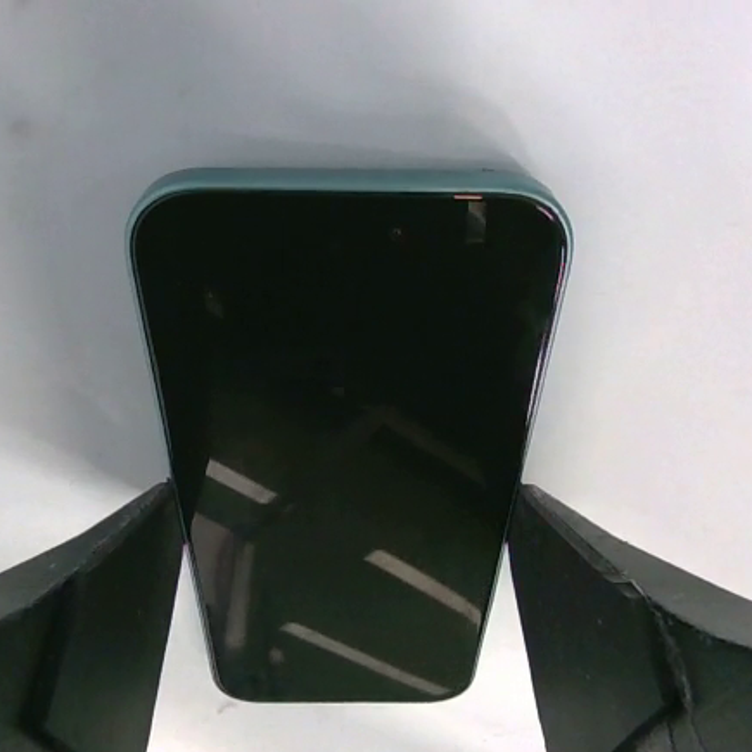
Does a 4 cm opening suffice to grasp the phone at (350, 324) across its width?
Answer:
No.
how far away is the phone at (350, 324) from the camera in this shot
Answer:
4.6 in, roughly.
